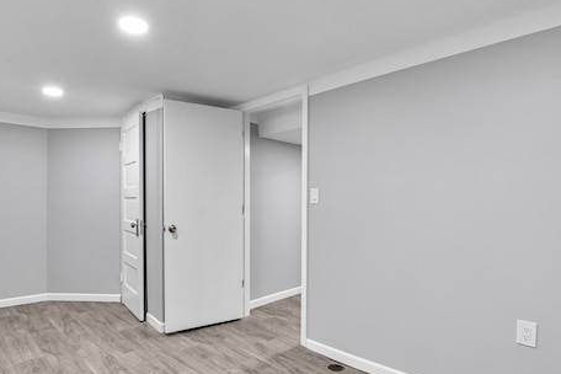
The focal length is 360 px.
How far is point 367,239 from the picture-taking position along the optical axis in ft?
8.52

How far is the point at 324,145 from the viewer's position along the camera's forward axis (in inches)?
113

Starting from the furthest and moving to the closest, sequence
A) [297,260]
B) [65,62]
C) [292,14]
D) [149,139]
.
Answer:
[297,260] → [149,139] → [65,62] → [292,14]

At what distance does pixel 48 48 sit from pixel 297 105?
2.10 m

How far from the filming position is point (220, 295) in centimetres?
342

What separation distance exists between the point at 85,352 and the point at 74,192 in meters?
2.09

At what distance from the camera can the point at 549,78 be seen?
1960mm

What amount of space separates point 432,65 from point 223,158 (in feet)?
6.28

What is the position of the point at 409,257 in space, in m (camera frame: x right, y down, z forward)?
(0.83, 0.47, 2.39)

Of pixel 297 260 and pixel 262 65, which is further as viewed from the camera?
pixel 297 260

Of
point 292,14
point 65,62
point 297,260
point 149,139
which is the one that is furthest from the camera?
point 297,260

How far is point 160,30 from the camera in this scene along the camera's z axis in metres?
2.03

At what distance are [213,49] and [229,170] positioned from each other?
1373 mm

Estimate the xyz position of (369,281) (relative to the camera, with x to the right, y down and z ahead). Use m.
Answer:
(0.62, 0.67, 2.57)

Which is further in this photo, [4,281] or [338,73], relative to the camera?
[4,281]

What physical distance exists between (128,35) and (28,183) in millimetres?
2906

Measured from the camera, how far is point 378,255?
2531mm

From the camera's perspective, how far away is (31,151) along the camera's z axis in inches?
158

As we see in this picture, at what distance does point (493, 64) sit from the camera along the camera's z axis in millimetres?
2122

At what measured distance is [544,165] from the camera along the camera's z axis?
195cm

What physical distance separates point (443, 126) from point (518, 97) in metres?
0.39

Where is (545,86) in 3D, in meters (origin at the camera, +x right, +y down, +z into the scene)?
(1.34, -0.50, 1.97)

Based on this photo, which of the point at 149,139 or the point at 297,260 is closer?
the point at 149,139
